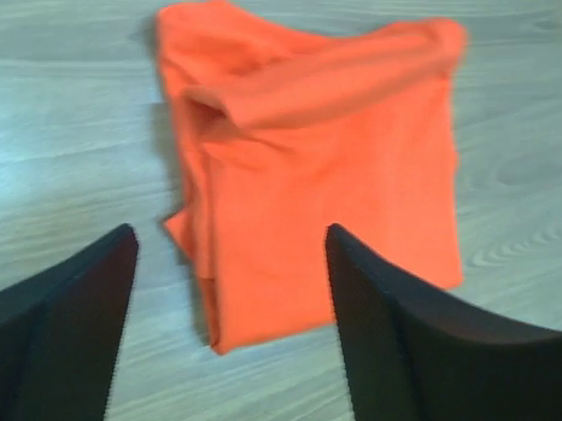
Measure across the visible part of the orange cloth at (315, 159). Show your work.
Real span ≈ 21.4 cm
Edge pixels: (311, 34), (321, 325)
Apparent span = √((321 − 311)² + (325 − 34)²) = 291 px
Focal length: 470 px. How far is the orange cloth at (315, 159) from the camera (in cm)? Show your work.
Depth = focal length × real span ÷ apparent span = 470 × 21.4 ÷ 291 = 34.6 cm
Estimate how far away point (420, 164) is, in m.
0.399
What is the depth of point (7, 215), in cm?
26.9
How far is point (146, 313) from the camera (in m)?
0.302
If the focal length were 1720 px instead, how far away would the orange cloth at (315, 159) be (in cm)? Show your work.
Depth = focal length × real span ÷ apparent span = 1720 × 21.4 ÷ 291 = 126.5 cm
